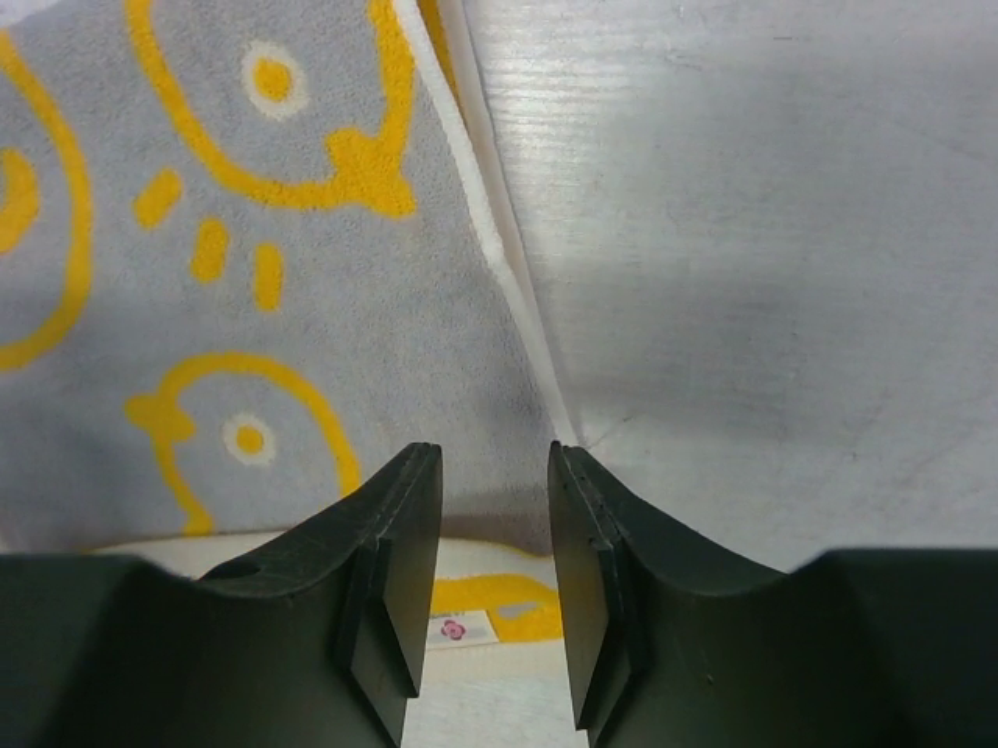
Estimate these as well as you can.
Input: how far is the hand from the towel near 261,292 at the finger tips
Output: 94 millimeters
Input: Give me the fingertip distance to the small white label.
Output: 103 millimeters
